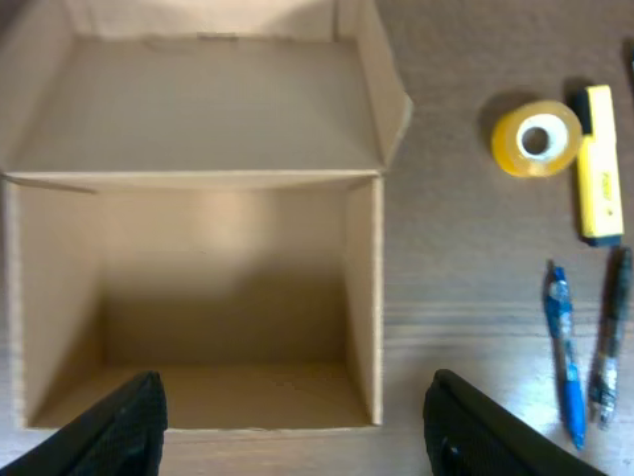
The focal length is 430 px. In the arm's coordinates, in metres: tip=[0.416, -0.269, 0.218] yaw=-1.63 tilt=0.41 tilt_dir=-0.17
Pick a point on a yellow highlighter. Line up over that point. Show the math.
Yellow highlighter: pixel (591, 105)
Where the gripper would land: (288, 269)
Gap right in the picture ≈ 0.218 m
Gap up in the picture ≈ 0.122 m
Picture right, in the arm's axes = (cos(yaw), sin(yaw)) = (cos(-1.63), sin(-1.63)) = (-0.059, -0.998)
Picture up, in the arm's axes = (-sin(yaw), cos(yaw)) = (0.998, -0.059)
Move = gap right × picture right + gap up × picture up = 0.218 × (-0.059, -0.998) + 0.122 × (0.998, -0.059) = (0.109, -0.225) m
New position = tip + move = (0.416, -0.269) + (0.109, -0.225) = (0.525, -0.494) m
Length of the move = √(0.109² + (-0.225)²) = 0.250 m
Lined up before moving (within 0.02 m)? 0.250 ≥ 0.02, so no
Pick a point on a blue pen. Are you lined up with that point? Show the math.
Blue pen: pixel (559, 303)
Where the gripper would land: (288, 269)
Gap right in the picture ≈ 0.207 m
Gap up in the picture ≈ -0.025 m
Picture right, in the arm's axes = (cos(yaw), sin(yaw)) = (cos(-1.63), sin(-1.63)) = (-0.059, -0.998)
Picture up, in the arm's axes = (-sin(yaw), cos(yaw)) = (0.998, -0.059)
Move = gap right × picture right + gap up × picture up = 0.207 × (-0.059, -0.998) + (-0.025) × (0.998, -0.059) = (-0.037, -0.205) m
New position = tip + move = (0.416, -0.269) + (-0.037, -0.205) = (0.379, -0.474) m
Length of the move = √((-0.037)² + (-0.205)²) = 0.208 m
Lined up (within 0.02 m)? 0.208 ≥ 0.02, so no
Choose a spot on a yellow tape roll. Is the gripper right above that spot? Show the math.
Yellow tape roll: pixel (535, 143)
Where the gripper would land: (288, 269)
Gap right in the picture ≈ 0.187 m
Gap up in the picture ≈ 0.096 m
Picture right, in the arm's axes = (cos(yaw), sin(yaw)) = (cos(-1.63), sin(-1.63)) = (-0.059, -0.998)
Picture up, in the arm's axes = (-sin(yaw), cos(yaw)) = (0.998, -0.059)
Move = gap right × picture right + gap up × picture up = 0.187 × (-0.059, -0.998) + 0.096 × (0.998, -0.059) = (0.085, -0.192) m
New position = tip + move = (0.416, -0.269) + (0.085, -0.192) = (0.501, -0.461) m
Length of the move = √(0.085² + (-0.192)²) = 0.210 m
Lined up (within 0.02 m)? 0.210 ≥ 0.02, so no
